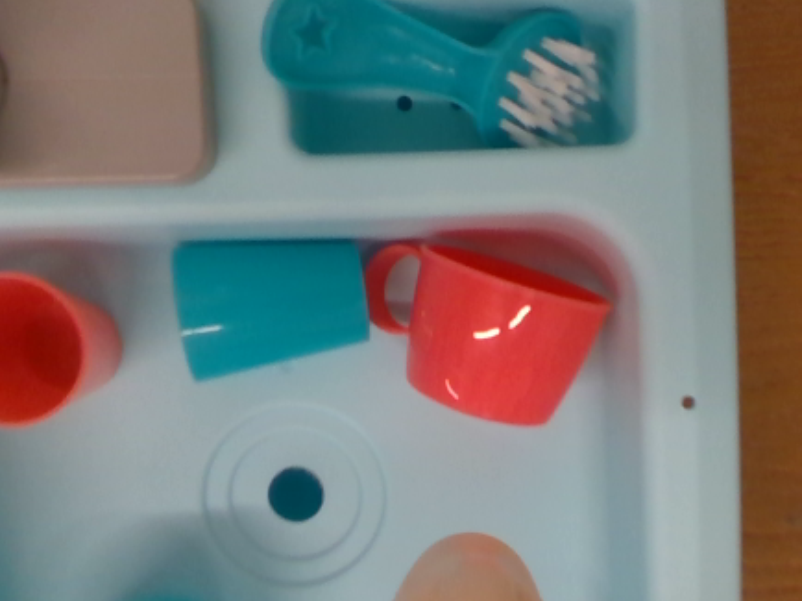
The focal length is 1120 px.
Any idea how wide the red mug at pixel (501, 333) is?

0.044 meters wide.

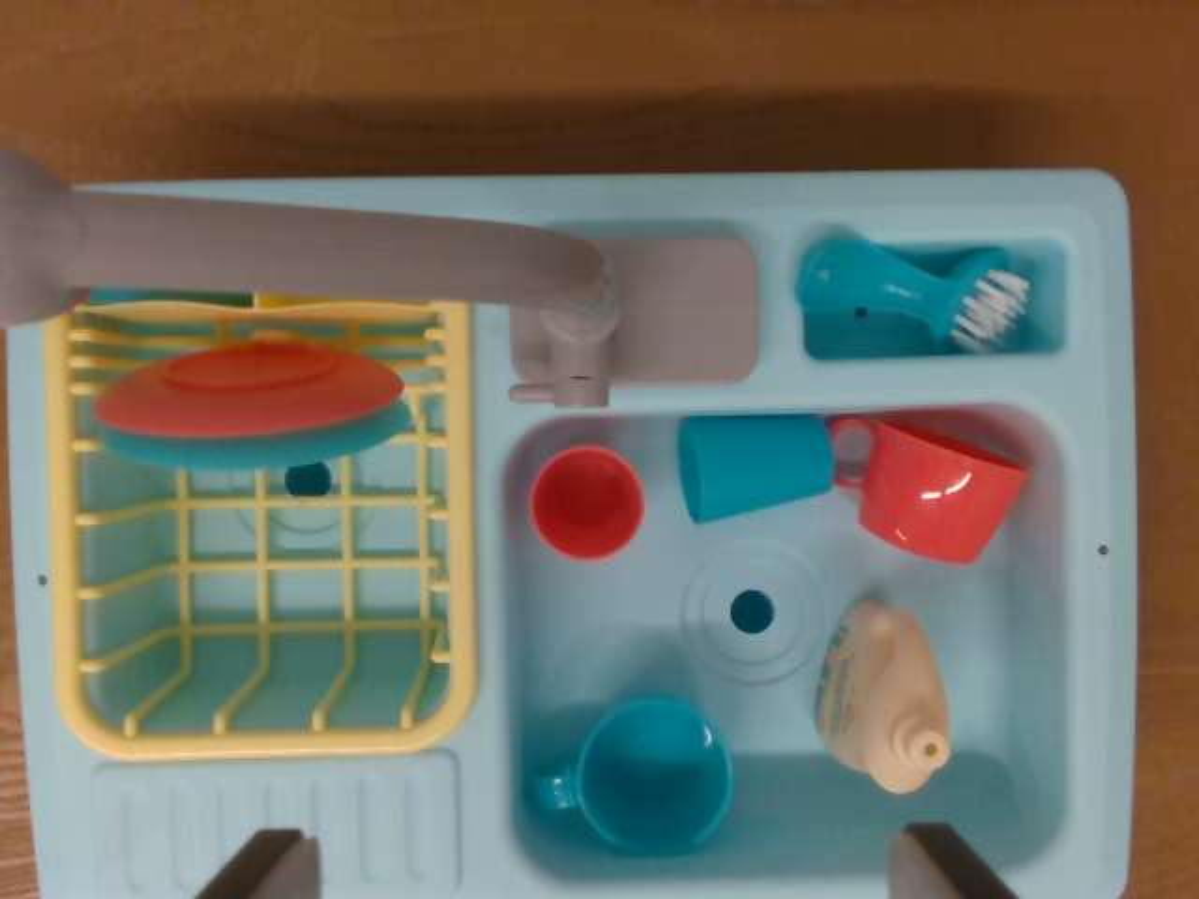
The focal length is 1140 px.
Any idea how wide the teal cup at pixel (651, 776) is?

0.057 meters wide.

